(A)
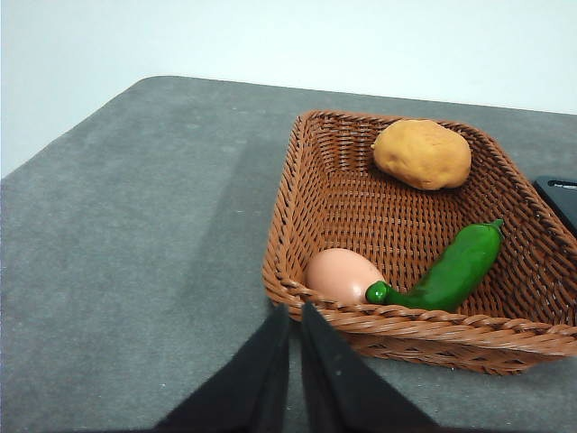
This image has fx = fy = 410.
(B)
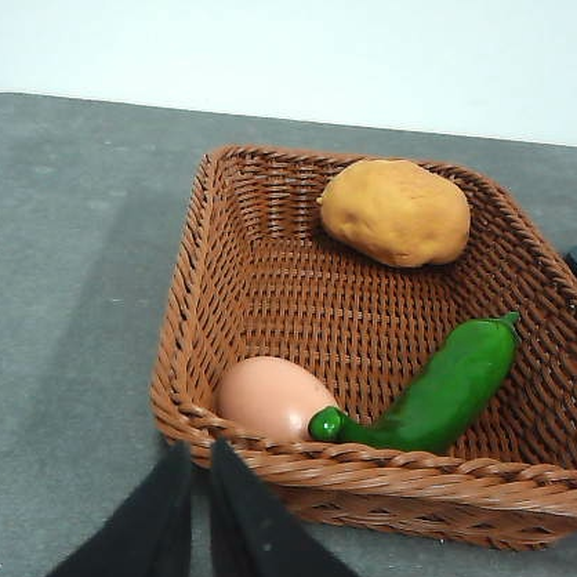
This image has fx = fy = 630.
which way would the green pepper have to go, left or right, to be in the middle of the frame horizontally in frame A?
Left

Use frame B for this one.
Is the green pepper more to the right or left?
Right

